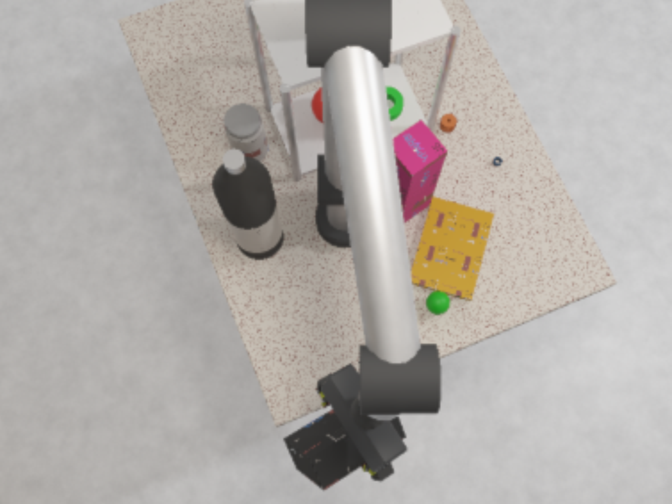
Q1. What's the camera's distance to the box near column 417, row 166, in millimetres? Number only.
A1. 1021

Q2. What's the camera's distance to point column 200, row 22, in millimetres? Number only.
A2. 1366

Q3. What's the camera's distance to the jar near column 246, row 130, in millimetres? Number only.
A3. 1161

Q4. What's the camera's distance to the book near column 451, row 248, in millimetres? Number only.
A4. 1194

